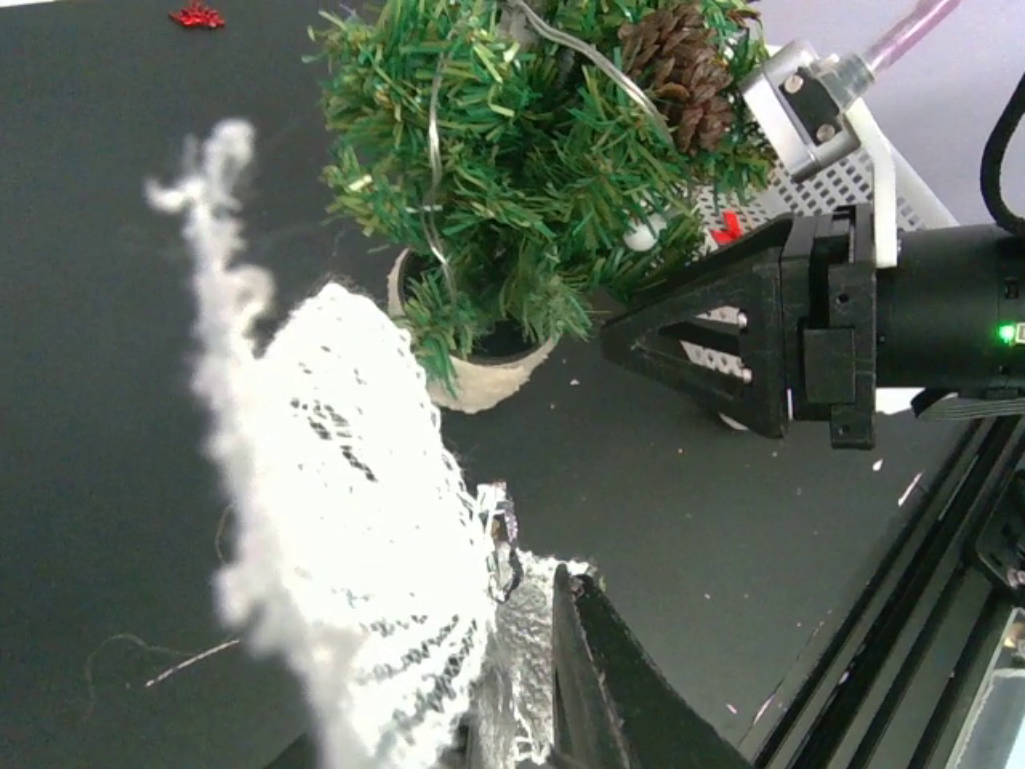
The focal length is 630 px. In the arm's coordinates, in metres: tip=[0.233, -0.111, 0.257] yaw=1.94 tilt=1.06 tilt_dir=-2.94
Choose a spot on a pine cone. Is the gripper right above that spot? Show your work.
Pine cone: at (670, 55)
Where the gripper would land: (366, 739)
Offset right in the picture ≈ 0.056 m
Offset up in the picture ≈ 0.196 m
Picture right, in the arm's axes = (cos(yaw), sin(yaw)) = (cos(1.94), sin(1.94)) = (-0.361, 0.933)
Picture up, in the arm's axes = (-sin(yaw), cos(yaw)) = (-0.933, -0.361)
Move = offset right × picture right + offset up × picture up = 0.056 × (-0.361, 0.933) + 0.196 × (-0.933, -0.361) = (-0.203, -0.019) m
Goal = tip + move = (0.233, -0.111) + (-0.203, -0.019) = (0.030, -0.130) m
Length of the move = √((-0.203)² + (-0.019)²) = 0.204 m
Lined up (within 0.02 m)? 0.204 ≥ 0.02, so no
